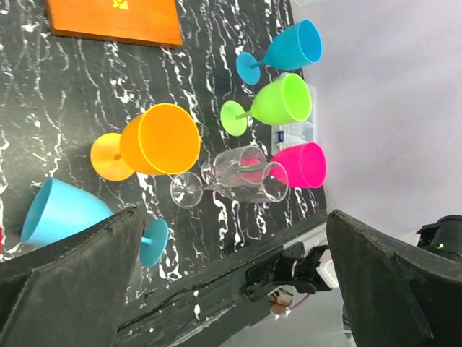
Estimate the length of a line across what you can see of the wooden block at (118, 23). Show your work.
True span ~ 21.3 cm
Edge pixels: (50, 23), (179, 23)
Span in the image = 179 - 50 = 129 px
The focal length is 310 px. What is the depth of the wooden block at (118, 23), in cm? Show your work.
Distance from the camera = focal length * true span / span in the image = 310 * 21.3 / 129 = 51.2 cm
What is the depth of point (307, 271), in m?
0.61
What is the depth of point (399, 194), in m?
0.77
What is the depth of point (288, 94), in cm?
55.5
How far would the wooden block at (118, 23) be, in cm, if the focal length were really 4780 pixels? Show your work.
Distance from the camera = focal length * true span / span in the image = 4780 * 21.3 / 129 = 789.3 cm
